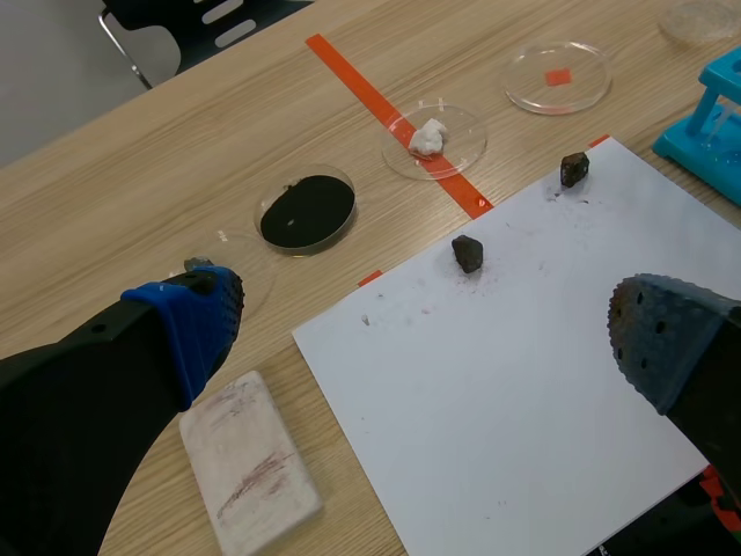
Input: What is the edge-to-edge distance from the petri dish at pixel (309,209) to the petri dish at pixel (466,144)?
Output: 3.7 centimeters.
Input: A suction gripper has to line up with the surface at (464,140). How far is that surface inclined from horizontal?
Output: 1°.
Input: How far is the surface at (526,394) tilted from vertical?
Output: 89°.
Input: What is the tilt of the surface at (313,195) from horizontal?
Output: 3°.
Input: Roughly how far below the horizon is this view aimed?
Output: 57°.
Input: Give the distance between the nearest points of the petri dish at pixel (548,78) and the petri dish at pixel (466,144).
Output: 3.7 centimeters.
